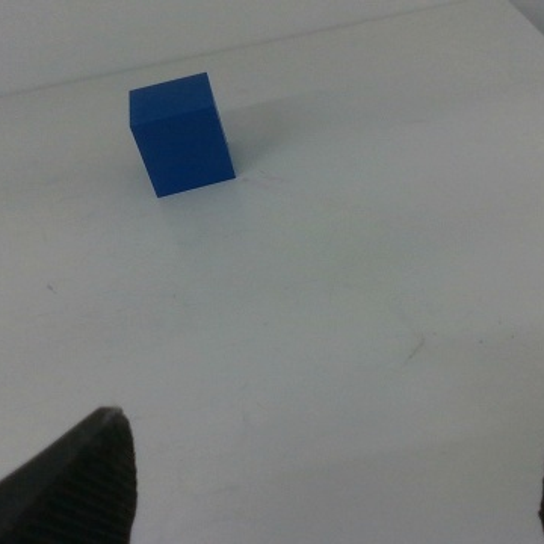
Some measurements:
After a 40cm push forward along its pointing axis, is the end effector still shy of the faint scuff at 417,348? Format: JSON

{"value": false}

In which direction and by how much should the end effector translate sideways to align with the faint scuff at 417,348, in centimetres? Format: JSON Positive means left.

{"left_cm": -4.3}

